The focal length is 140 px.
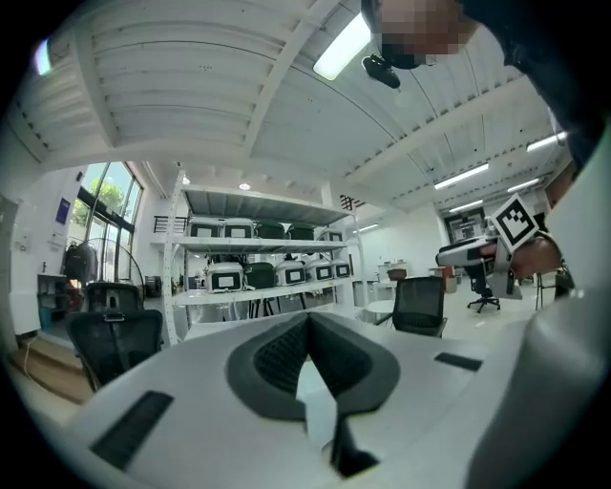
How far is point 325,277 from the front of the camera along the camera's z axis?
5.230 feet

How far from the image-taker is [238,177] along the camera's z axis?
4.276 m

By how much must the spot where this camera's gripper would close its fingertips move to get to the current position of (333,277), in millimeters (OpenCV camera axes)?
(312, 355, 1570)

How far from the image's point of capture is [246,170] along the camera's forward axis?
178.1 centimetres

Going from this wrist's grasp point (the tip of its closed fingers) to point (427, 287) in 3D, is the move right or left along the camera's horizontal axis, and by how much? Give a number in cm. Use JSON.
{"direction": "right", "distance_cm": 106.2}

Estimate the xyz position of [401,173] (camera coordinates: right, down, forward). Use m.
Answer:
(1.956, -1.453, 2.499)

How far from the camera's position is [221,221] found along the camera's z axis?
3.895 ft

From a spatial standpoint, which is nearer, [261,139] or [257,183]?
[261,139]

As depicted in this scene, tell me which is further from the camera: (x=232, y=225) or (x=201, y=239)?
(x=232, y=225)

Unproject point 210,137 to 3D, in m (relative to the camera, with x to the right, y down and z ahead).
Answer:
(-1.229, -1.360, 1.386)

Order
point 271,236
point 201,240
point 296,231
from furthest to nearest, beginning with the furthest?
1. point 296,231
2. point 271,236
3. point 201,240

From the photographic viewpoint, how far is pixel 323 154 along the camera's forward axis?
2.023 metres

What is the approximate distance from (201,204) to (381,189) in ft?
11.684

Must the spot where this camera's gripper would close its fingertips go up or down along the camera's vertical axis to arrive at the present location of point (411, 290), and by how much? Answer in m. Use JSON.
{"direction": "down", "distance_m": 0.396}

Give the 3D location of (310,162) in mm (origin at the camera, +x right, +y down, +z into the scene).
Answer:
(64, -1336, 2203)

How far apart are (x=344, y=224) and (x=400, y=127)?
1.698m

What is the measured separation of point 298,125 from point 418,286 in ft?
7.251

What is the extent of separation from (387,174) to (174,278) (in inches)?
273.73

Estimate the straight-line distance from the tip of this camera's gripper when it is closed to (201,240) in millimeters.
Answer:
1087

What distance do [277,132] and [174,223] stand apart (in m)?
1.582

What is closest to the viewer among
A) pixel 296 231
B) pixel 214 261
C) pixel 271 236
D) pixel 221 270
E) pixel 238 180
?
pixel 221 270

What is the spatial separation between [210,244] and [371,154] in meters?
2.557

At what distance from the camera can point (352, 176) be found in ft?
8.240

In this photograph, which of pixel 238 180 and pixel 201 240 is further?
pixel 238 180

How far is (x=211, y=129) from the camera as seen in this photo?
50.62 inches

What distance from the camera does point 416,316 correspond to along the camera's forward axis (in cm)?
100.2

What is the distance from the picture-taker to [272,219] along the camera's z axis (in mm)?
1833
